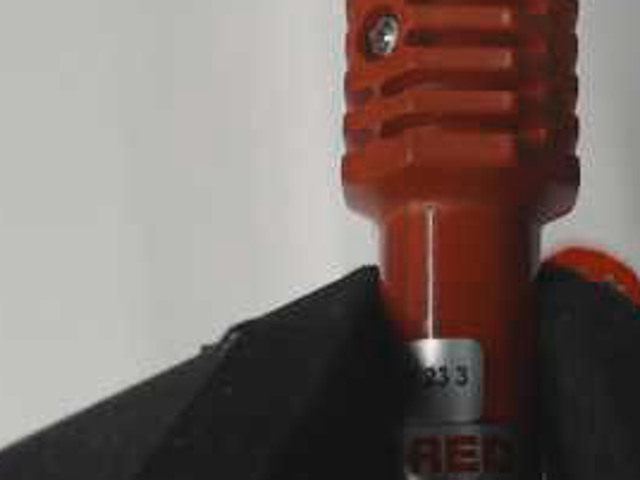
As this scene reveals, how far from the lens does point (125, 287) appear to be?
23.6cm

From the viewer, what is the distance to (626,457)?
90 mm

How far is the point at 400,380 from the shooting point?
14.7cm

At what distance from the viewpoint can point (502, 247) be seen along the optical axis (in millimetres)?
149

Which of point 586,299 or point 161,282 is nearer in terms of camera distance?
point 586,299

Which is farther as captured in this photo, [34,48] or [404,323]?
[34,48]

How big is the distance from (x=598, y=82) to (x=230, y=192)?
0.195 feet

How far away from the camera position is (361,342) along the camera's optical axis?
0.132 meters

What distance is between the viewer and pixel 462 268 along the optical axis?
148 millimetres

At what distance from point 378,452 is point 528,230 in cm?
2.7

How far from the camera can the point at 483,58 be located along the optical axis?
0.149m

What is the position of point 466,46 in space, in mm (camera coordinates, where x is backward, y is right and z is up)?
(-151, 14, 19)

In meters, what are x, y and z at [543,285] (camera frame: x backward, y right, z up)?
(-0.151, 0.022, -0.004)

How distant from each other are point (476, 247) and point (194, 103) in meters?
0.097

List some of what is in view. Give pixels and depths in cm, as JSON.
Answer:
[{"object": "iron", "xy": [459, 151], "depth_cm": 14.7}]

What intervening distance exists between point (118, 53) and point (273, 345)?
127 millimetres

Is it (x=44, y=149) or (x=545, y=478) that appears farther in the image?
(x=44, y=149)

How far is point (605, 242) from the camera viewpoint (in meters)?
0.205
